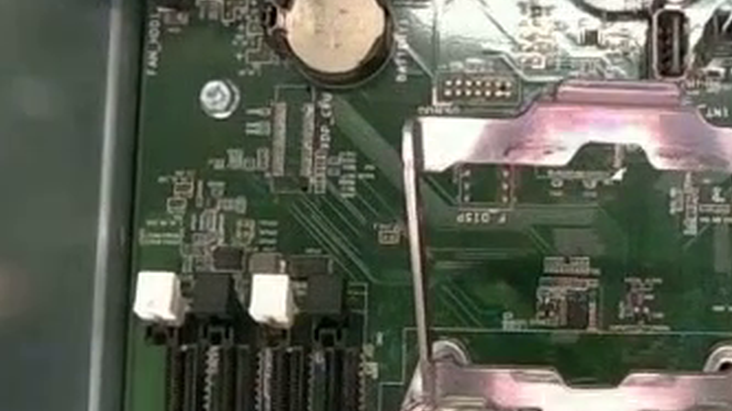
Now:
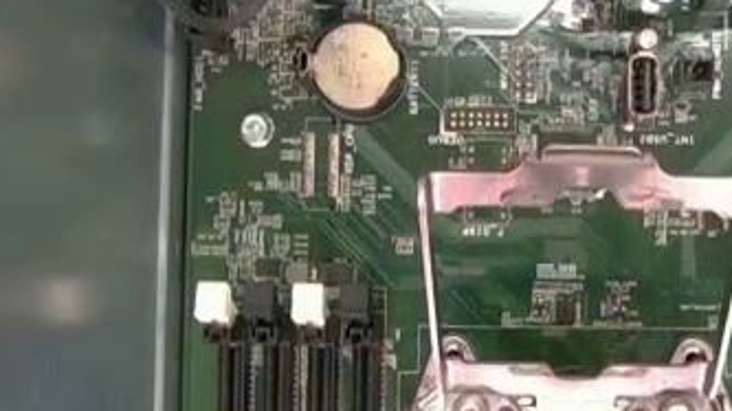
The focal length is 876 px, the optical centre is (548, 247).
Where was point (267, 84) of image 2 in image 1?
[231, 47]
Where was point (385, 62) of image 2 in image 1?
[369, 19]
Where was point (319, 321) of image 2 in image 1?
[284, 319]
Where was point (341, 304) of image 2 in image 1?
[311, 300]
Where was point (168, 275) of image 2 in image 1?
[109, 268]
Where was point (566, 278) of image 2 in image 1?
[578, 273]
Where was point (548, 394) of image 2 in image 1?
[557, 408]
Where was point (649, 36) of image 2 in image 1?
out of view
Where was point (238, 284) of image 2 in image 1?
[192, 277]
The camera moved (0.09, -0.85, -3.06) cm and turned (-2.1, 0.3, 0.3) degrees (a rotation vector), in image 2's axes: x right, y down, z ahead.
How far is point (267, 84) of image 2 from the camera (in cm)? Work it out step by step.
Match in image 1: (231, 47)
Lens distortion: small
Corrected for the turn = (231, 47) rotated by (2.1, -0.3, -0.3) degrees = (222, 14)
Parallax in y = 14 - 84 = -70 px
Pixels from centre = 14 - 247 = -233 px
Depth = (focal length * move down - pixels from centre * move ahead) / parallax = (876 * (-0.85) - (-233) * (-3.06)) / (-70) = (-744.6 - 712.98) / (-70) = -1457.58 / (-70) = 20.8 cm
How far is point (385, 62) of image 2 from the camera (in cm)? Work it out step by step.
Match in image 1: (369, 19)
Lens distortion: small
Corrected for the turn = (369, 19) rotated by (2.1, -0.3, -0.3) degrees = (361, -15)
Parallax in y = -15 - 62 = -77 px
Pixels from centre = -15 - 247 = -262 px
Depth = (focal length * move down - pixels from centre * move ahead) / parallax = (876 * (-0.85) - (-262) * (-3.06)) / (-77) = (-744.6 - 801.72) / (-77) = -1546.32 / (-77) = 20.1 cm
